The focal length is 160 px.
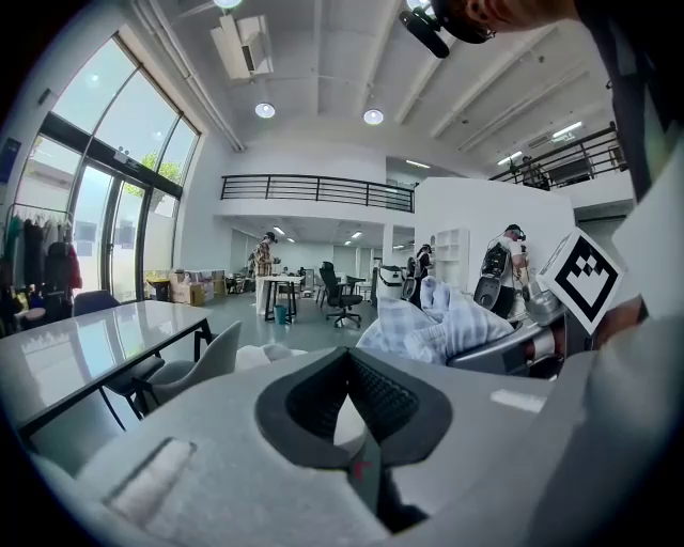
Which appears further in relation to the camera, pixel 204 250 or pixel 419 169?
pixel 419 169

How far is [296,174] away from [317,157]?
2.773ft

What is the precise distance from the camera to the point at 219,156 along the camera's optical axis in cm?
331.7

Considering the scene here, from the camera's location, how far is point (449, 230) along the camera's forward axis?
2.856m

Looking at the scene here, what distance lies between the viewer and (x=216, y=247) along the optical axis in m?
4.039

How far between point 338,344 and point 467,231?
9.796 feet

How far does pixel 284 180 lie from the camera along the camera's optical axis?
4.068 meters

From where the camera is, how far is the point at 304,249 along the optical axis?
24.571 feet

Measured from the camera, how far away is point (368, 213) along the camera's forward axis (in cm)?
426.2

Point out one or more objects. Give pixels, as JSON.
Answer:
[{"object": "cloth", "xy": [438, 327]}]

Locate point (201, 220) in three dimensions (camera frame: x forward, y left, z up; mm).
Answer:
(3250, 3718, 1348)

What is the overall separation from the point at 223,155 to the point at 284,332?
527.0 cm

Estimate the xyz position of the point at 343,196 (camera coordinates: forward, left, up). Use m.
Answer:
(4.309, 0.077, 2.167)

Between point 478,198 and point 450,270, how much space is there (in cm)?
149.7

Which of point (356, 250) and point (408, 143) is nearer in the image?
point (408, 143)

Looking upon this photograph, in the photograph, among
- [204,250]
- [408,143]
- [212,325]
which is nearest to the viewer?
[212,325]

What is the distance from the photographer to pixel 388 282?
11.696 feet

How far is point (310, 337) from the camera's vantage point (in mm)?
2059
